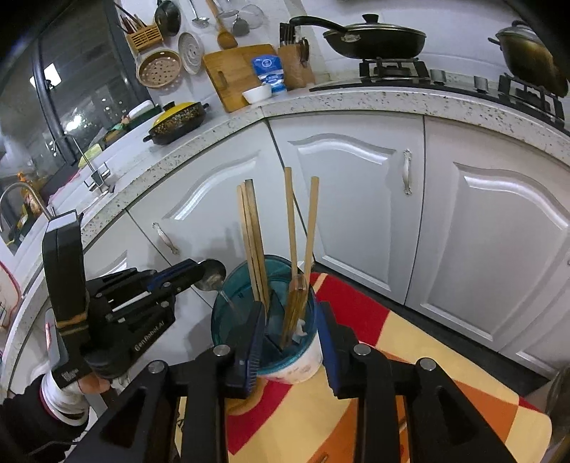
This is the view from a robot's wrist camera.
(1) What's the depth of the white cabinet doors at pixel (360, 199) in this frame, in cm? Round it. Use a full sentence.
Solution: Looking through the camera, the white cabinet doors at pixel (360, 199) is about 56 cm away.
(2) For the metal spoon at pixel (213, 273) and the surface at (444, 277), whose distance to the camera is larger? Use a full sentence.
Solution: Between the metal spoon at pixel (213, 273) and the surface at (444, 277), the object deeper in the scene is the surface at (444, 277).
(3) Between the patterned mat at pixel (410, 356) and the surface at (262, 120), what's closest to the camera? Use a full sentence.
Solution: For the patterned mat at pixel (410, 356) versus the surface at (262, 120), closer to the camera is the patterned mat at pixel (410, 356).
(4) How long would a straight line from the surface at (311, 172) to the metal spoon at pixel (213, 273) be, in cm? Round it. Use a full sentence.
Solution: Taking depth into account, the surface at (311, 172) and the metal spoon at pixel (213, 273) are 50 cm apart.
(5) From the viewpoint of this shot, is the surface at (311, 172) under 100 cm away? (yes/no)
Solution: Yes.
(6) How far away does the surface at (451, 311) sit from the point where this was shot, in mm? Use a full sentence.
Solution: The z-distance from the camera to the surface at (451, 311) is 544 mm.
